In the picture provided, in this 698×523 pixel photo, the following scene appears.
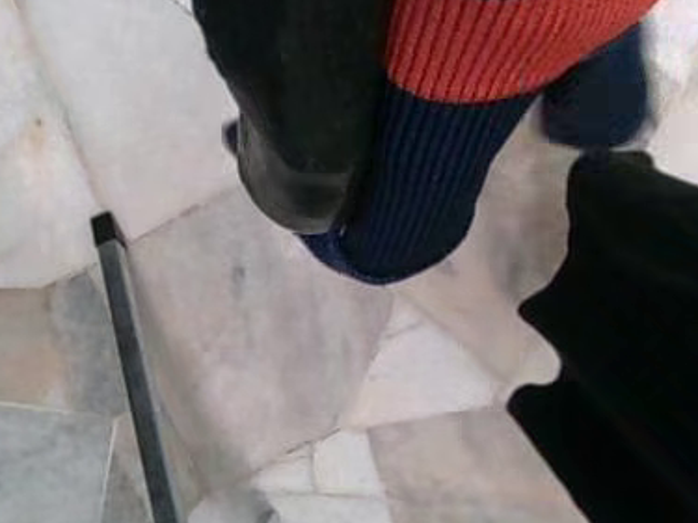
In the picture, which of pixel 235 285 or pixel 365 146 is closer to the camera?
pixel 365 146

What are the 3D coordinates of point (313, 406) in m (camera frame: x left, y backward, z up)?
(0.040, -0.837, -0.163)

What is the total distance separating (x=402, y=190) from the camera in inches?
3.02

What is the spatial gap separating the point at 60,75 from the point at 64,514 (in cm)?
48.9

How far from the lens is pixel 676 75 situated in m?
0.75

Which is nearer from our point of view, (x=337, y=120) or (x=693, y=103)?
(x=337, y=120)

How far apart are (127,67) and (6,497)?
1.621 ft

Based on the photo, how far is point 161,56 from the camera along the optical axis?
0.67m

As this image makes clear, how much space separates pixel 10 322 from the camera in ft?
2.43

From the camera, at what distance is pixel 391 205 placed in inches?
3.16

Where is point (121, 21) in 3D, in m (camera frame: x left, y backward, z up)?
(0.198, -0.650, 0.209)

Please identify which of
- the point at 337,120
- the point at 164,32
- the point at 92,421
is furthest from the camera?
the point at 92,421

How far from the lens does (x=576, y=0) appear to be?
0.06 metres

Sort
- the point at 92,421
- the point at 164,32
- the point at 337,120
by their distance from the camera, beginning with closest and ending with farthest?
the point at 337,120 < the point at 164,32 < the point at 92,421

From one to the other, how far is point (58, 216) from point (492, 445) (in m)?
0.56

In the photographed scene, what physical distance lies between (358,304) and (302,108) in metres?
0.73

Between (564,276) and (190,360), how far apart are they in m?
0.41

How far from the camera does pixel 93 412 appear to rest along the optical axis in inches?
31.24

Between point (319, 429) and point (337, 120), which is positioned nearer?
point (337, 120)

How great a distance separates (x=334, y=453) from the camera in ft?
2.84

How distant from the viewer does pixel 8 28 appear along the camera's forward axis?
0.64 m

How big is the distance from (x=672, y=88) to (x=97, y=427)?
69.6cm

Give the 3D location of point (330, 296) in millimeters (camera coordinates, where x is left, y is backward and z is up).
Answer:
(20, -789, -37)
